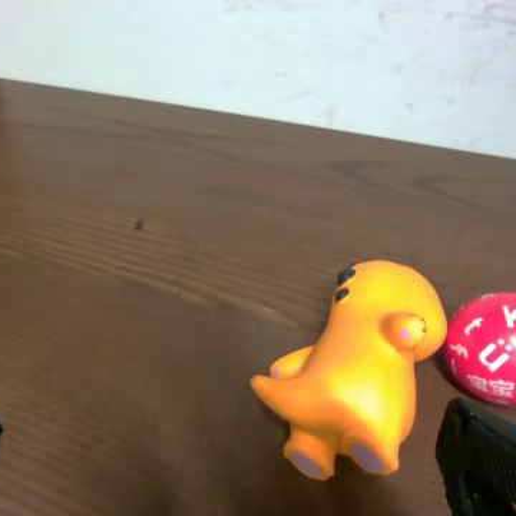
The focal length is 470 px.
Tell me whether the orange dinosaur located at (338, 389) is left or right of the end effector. right
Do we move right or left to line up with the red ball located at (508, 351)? right
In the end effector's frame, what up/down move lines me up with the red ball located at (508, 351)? 0.080 meters down
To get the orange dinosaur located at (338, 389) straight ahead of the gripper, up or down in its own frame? down
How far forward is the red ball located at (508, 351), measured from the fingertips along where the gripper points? 0.128 meters
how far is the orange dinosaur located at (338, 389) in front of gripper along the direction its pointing 0.092 meters
